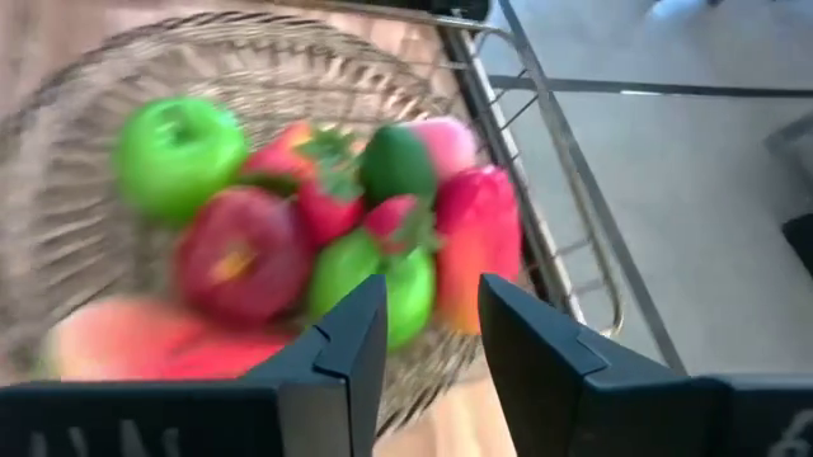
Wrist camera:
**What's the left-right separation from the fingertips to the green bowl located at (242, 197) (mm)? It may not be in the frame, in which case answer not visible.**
not visible

